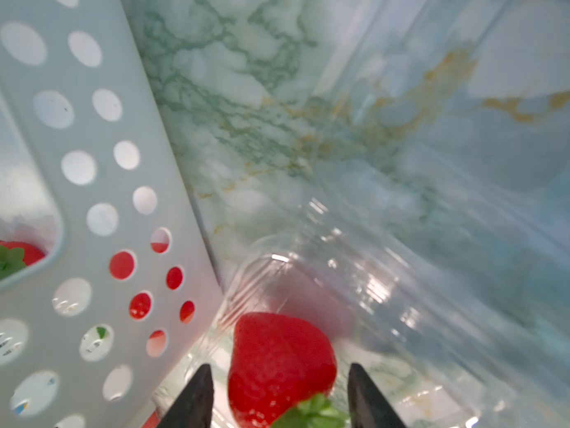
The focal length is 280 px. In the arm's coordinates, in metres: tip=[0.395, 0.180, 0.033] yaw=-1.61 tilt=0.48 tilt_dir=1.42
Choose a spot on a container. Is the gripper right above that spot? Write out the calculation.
Container: at (366, 288)
Where the gripper would land: (269, 381)
Error right in the picture ≈ 0.025 m
Error up in the picture ≈ 0.029 m
Picture right, in the arm's axes = (cos(yaw), sin(yaw)) = (cos(-1.61), sin(-1.61)) = (-0.039, -0.999)
Picture up, in the arm's axes = (-sin(yaw), cos(yaw)) = (0.999, -0.039)
Move = error right × picture right + error up × picture up = 0.025 × (-0.039, -0.999) + 0.029 × (0.999, -0.039) = (0.028, -0.026) m
New position = tip + move = (0.395, 0.180) + (0.028, -0.026) = (0.423, 0.154) m
Length of the move = √(0.028² + (-0.026)²) = 0.038 m
Lined up (within 0.02 m)? 0.038 ≥ 0.02, so no
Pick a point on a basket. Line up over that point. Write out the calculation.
Basket: at (85, 134)
Where the gripper would land: (269, 381)
Error right in the picture ≈ -0.050 m
Error up in the picture ≈ 0.075 m
Picture right, in the arm's axes = (cos(yaw), sin(yaw)) = (cos(-1.61), sin(-1.61)) = (-0.039, -0.999)
Picture up, in the arm's axes = (-sin(yaw), cos(yaw)) = (0.999, -0.039)
Move = error right × picture right + error up × picture up = -0.050 × (-0.039, -0.999) + 0.075 × (0.999, -0.039) = (0.077, 0.047) m
New position = tip + move = (0.395, 0.180) + (0.077, 0.047) = (0.472, 0.227) m
Length of the move = √(0.077² + 0.047²) = 0.090 m
Lined up already (within 0.02 m)? 0.090 ≥ 0.02, so no
